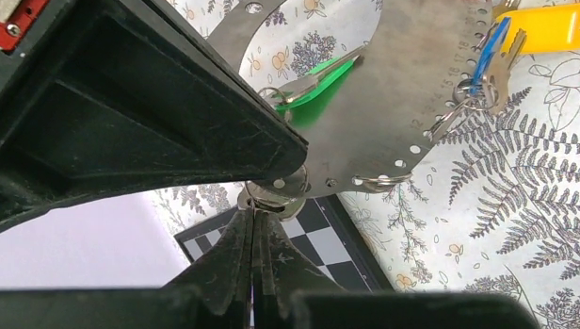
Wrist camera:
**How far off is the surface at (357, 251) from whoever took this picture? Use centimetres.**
35.3 cm

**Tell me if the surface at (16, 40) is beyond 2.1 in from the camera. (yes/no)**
Yes

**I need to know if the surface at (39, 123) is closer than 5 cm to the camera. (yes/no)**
No

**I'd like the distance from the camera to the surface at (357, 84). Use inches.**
6.8 in

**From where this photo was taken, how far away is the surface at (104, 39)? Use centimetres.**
9.6 cm

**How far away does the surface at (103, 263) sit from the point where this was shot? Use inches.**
23.3 in

